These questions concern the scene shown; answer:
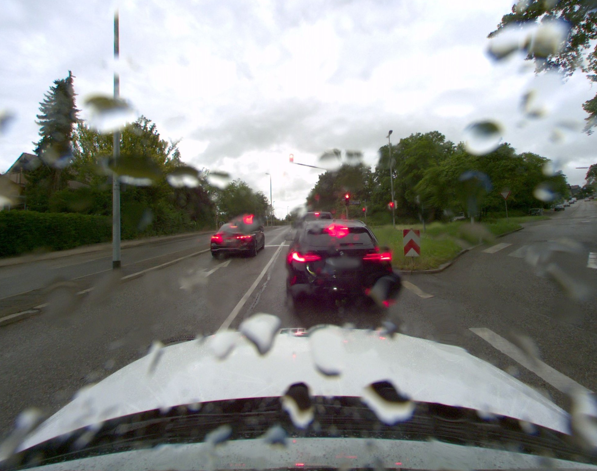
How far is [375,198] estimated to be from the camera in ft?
174

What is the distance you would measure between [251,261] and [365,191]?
165 feet

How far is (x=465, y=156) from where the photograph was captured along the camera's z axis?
19161 millimetres

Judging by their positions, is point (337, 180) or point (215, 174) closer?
point (337, 180)

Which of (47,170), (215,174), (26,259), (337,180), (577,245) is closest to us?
(577,245)

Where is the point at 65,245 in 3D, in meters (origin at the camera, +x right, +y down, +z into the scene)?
(-14.09, 0.55, 18.11)

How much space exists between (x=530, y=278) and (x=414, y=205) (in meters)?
43.9

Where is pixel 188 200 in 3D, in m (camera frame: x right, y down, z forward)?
(-14.78, -4.68, 39.54)

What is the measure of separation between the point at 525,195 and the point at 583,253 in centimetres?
5912

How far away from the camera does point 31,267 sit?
39.6ft

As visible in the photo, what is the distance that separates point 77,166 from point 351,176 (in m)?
45.6

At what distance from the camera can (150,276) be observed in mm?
8547

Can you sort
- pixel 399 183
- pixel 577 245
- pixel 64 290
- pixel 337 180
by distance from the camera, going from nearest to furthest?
pixel 64 290 → pixel 577 245 → pixel 399 183 → pixel 337 180

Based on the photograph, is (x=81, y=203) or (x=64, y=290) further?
(x=81, y=203)

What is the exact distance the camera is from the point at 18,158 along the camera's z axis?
113 feet

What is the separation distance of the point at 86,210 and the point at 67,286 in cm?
1929

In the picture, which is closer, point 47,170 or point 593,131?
point 593,131

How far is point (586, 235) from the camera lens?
15.3m

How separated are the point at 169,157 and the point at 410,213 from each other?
38.2 m

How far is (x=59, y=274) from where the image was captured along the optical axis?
973 cm

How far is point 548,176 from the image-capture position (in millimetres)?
53329

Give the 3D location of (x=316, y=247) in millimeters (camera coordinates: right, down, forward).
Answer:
(296, 189, 4985)

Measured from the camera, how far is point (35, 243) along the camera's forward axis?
16.1 m
